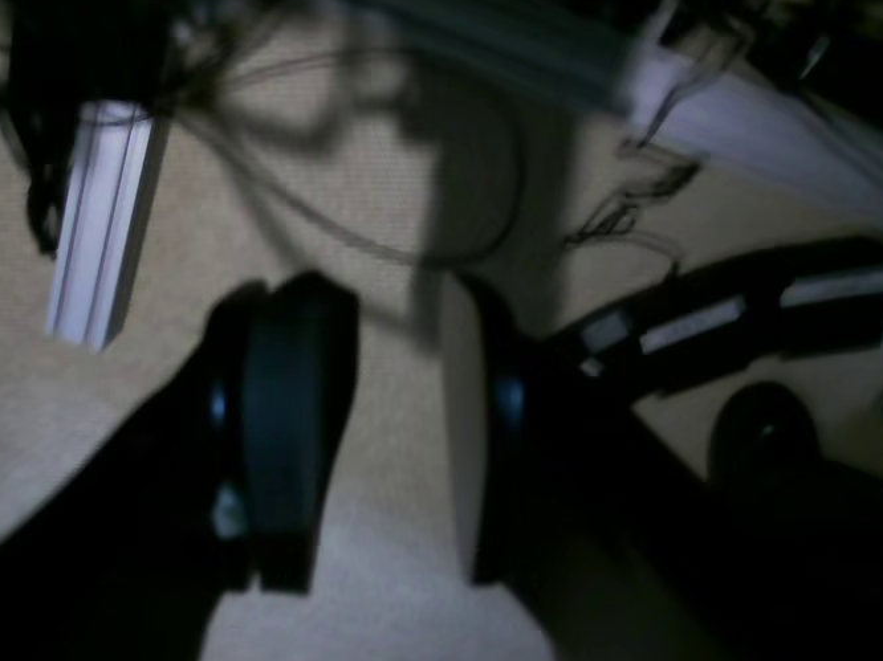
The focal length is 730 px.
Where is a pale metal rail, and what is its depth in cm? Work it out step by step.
Location: (100, 217)
Edges: (61, 214), (144, 233)
Apparent size = √((144 - 61)² + (233 - 214)²) = 85 px
True size ≈ 6.1 cm
Depth = focal length · true size / apparent size = 730 · 6.1 / 85 = 52.4 cm
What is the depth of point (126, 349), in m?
0.590
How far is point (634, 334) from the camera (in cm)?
53.8
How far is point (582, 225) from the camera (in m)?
0.531
